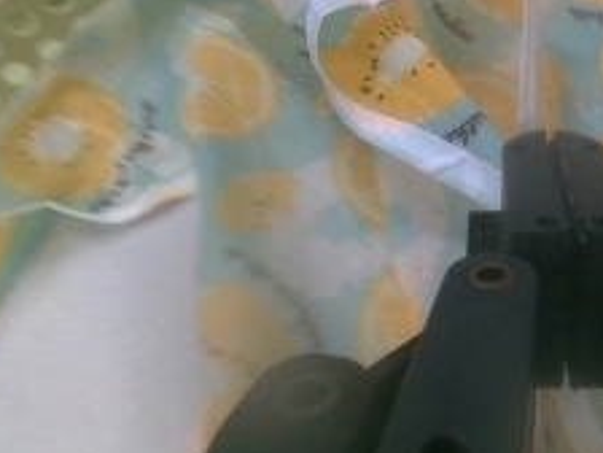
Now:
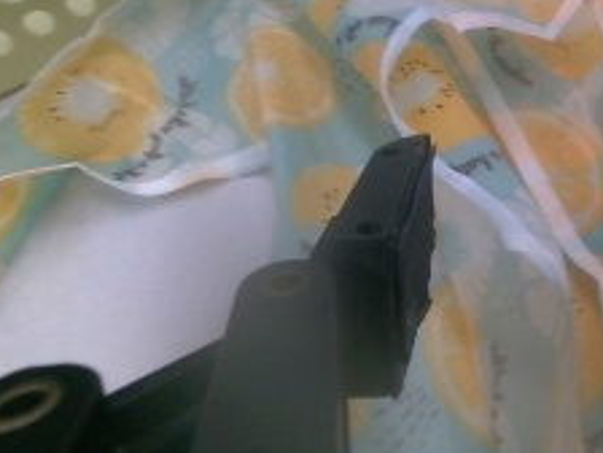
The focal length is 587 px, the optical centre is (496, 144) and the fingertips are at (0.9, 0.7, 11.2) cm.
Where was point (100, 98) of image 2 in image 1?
[68, 136]
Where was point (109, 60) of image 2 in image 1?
[71, 98]
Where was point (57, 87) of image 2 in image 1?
[24, 132]
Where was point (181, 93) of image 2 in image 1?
[146, 117]
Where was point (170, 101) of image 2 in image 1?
[136, 127]
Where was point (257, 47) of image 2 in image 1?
[191, 62]
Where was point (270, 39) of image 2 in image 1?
[204, 52]
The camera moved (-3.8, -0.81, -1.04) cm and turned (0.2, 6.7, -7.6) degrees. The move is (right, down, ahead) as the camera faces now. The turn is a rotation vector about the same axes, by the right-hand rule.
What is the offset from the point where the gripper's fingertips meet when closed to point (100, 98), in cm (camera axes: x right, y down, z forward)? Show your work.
In image 1: (68, 136)
Lens distortion: small
Without the rotation = (68, 136) rotated by (-0.2, -6.7, 7.6) degrees = (-42, 70)
Disparity in x = -42 - 100 = -142 px
Pixels from centre = -42 - 496 = -538 px
Depth = (focal length * move right - pixels from centre * move ahead) / disparity = (587 * (-3.8) - (-538) * (-1.04)) / (-142) = (-2230.6 - 559.52) / (-142) = -2790.12 / (-142) = 19.6 cm
Right of the camera: about -13.4 cm
Down from the camera: about -1.6 cm
Offset = (right, down, depth) - fingertips = (-13.4, -1.6, 19.6) - (0.9, 0.7, 11.2) = (-14.3, -2.3, 8.4) cm
Is that point where the fingertips would close? no
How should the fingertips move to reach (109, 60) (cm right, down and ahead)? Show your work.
In image 1: (71, 98)
Lens distortion: small
Without the rotation = (71, 98) rotated by (-0.2, -6.7, 7.6) degrees = (-32, 29)
Disparity in x = -32 - 109 = -141 px
Pixels from centre = -32 - 496 = -528 px
Depth = (focal length * move right - pixels from centre * move ahead) / disparity = (587 * (-3.8) - (-528) * (-1.04)) / (-141) = (-2230.6 - 549.12) / (-141) = -2779.72 / (-141) = 19.7 cm
Right of the camera = (x - centre x) * depth / focal length = (109 - 496) * 19.7 / 587 = -13.0 cm
Down from the camera = (y - centre y) * depth / focal length = (60 - 144) * 19.7 / 587 = -2.8 cm
Offset = (right, down, depth) - fingertips = (-13.0, -2.8, 19.7) - (0.9, 0.7, 11.2) = (-13.9, -3.5, 8.5) cm
Is that point where the fingertips would close? no
